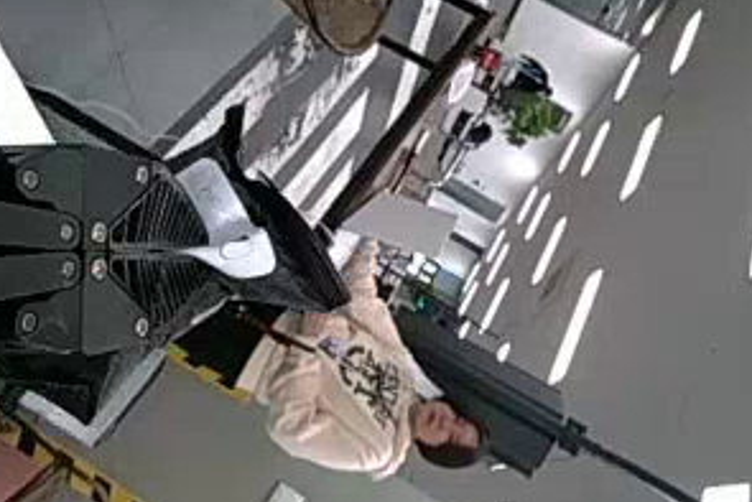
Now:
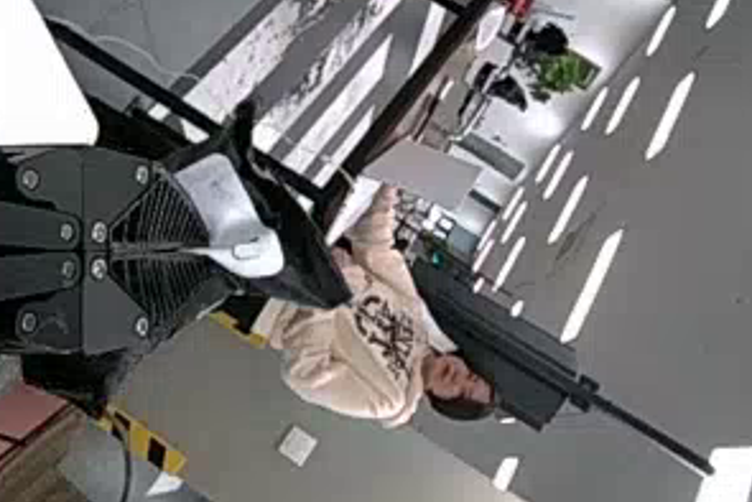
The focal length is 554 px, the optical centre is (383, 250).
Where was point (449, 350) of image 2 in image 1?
[436, 396]
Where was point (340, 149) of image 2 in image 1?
[319, 202]
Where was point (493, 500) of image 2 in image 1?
out of view
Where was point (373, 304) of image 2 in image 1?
[357, 354]
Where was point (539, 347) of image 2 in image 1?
[524, 391]
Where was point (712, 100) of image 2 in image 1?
[680, 142]
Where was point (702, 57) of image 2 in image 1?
[668, 100]
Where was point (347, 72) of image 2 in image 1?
[326, 126]
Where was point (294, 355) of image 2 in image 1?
[279, 409]
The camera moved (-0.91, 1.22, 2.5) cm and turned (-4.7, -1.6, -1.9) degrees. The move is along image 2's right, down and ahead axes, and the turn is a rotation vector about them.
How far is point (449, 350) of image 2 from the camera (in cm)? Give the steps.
Same point in image 1: (436, 396)
Lens distortion: small
With the camera's turn undone = (436, 396) rotated by (4.7, 1.6, 1.9) degrees = (447, 351)
Disparity in x = 447 - 449 = -2 px, too small to triangulate
Depth by eye: about 184.7 cm
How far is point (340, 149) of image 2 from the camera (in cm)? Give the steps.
Same point in image 1: (319, 202)
Lens distortion: small
With the camera's turn undone = (319, 202) rotated by (4.7, 1.6, 1.9) degrees = (336, 154)
Disparity in y = 154 - 149 = 5 px, too small to triangulate
Depth by eye: about 516.0 cm
